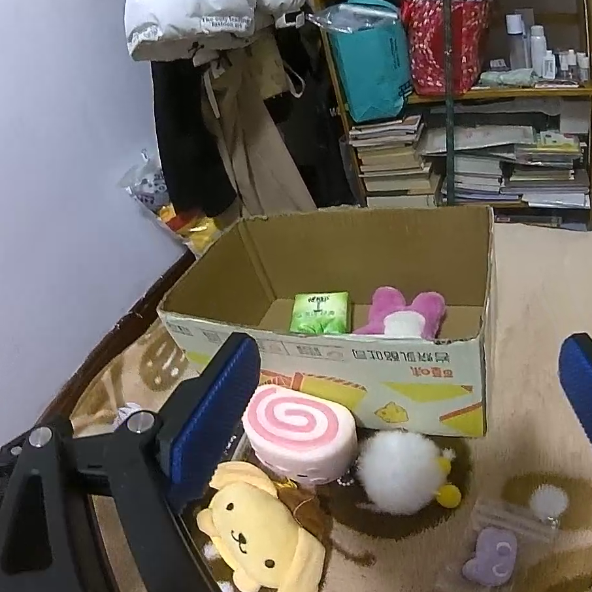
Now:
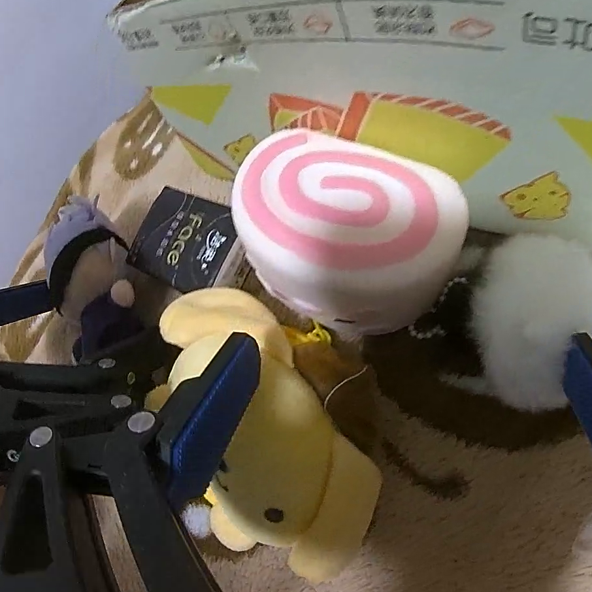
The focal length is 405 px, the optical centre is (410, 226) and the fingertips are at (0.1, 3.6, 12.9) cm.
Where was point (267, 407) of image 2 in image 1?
[262, 512]
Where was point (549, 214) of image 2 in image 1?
[401, 419]
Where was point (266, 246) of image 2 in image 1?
[259, 441]
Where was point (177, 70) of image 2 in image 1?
[204, 348]
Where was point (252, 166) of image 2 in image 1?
[252, 404]
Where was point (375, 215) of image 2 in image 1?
[309, 427]
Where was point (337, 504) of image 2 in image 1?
[301, 560]
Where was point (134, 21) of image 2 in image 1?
[179, 322]
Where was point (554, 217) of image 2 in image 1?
[404, 421]
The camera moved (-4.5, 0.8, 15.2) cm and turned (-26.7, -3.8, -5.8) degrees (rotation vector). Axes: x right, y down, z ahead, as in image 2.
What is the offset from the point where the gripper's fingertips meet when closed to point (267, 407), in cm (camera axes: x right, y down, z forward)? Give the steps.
Match in image 1: (262, 512)
Lens distortion: too large to triangulate
Depth ≈ 11.2 cm
Right of the camera ≈ -4.5 cm
Down from the camera ≈ 5.6 cm
Offset = (right, down, depth) − fingertips = (-4.5, 5.6, 11.2) − (0.1, 3.6, 12.9) = (-4.6, 2.0, -1.7) cm
Is that point where the fingertips would close? maybe
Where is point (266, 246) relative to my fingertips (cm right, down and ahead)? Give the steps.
Match in image 1: (259, 441)
Lens distortion: too large to triangulate
Depth ≈ 11.7 cm
Right of the camera ≈ -4.4 cm
Down from the camera ≈ 0.6 cm
Offset = (right, down, depth) − fingertips = (-4.4, 0.6, 11.7) − (0.1, 3.6, 12.9) = (-4.5, -3.0, -1.2) cm
Is that point where the fingertips would close? no
